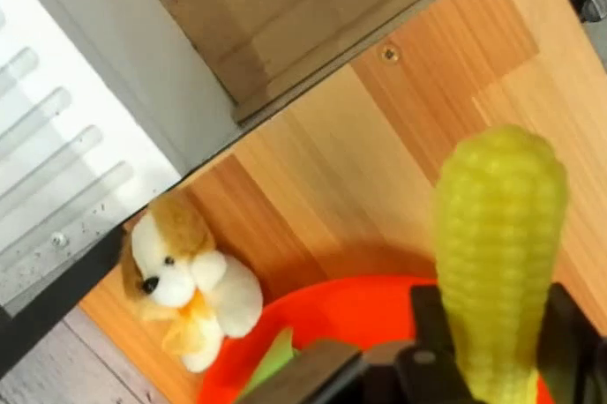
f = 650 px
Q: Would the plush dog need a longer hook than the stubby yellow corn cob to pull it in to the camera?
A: Yes
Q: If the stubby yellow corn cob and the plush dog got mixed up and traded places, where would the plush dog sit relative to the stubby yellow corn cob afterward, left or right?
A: Right
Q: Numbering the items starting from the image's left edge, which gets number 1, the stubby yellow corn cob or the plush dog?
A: The plush dog
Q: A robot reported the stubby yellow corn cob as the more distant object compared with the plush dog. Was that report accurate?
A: No
